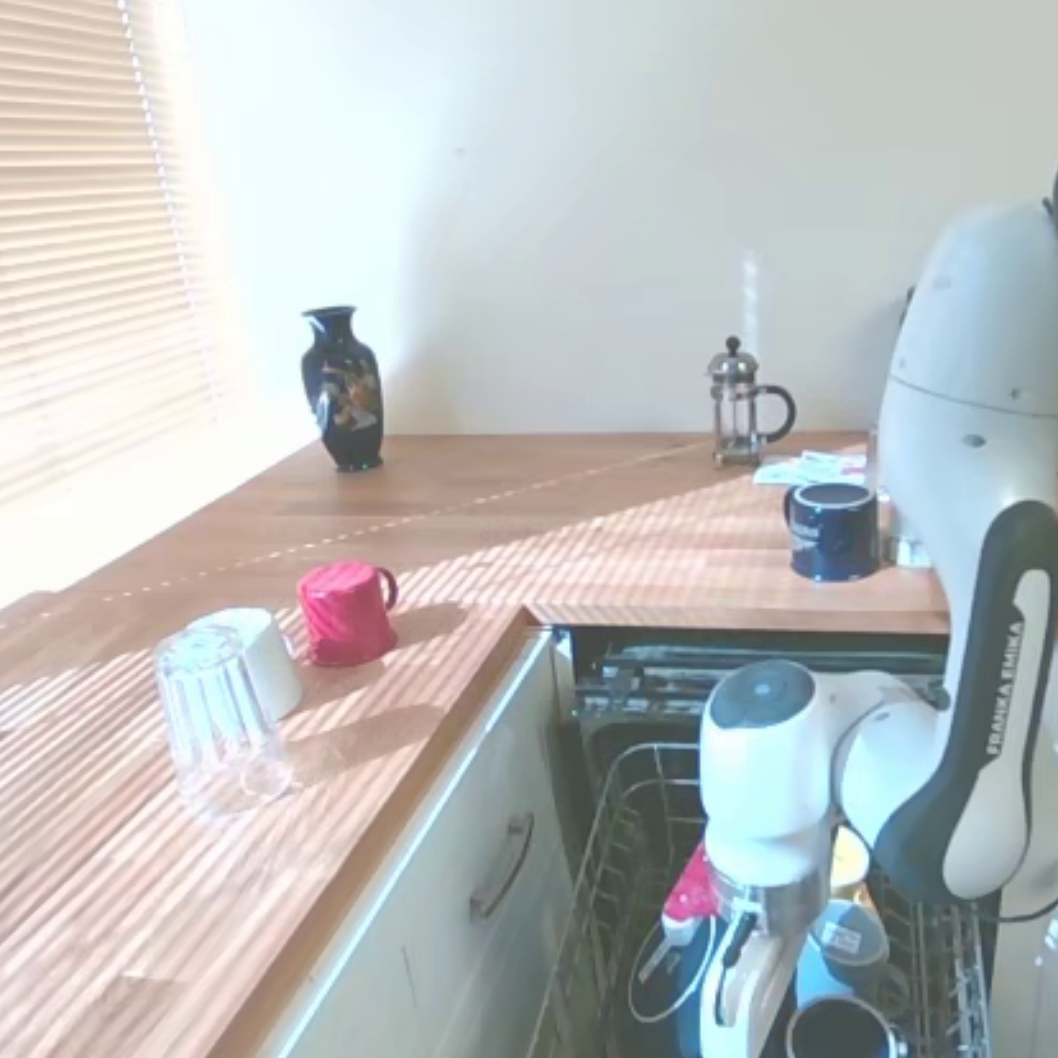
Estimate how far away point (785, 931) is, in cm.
69.2
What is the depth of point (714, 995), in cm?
65.0
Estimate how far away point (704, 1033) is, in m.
0.68
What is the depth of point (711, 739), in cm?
65.5
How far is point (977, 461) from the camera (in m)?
0.53
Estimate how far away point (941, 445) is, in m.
0.53
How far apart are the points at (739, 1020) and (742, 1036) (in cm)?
1.1
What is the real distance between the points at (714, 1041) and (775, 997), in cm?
6.4
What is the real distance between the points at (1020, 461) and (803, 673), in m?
0.20
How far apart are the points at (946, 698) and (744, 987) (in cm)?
25.8
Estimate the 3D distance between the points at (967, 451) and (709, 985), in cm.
38.8
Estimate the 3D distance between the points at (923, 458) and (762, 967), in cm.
36.3
